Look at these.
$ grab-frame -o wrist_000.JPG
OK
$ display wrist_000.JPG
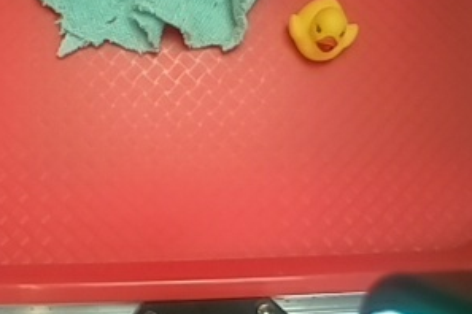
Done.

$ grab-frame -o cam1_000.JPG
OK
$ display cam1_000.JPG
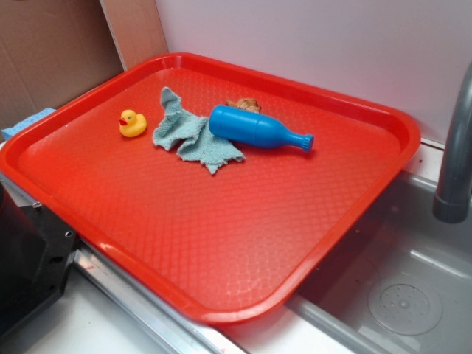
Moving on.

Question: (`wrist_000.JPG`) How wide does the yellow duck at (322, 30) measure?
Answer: 0.031 m

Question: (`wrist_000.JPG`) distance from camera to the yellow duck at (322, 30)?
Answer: 0.276 m

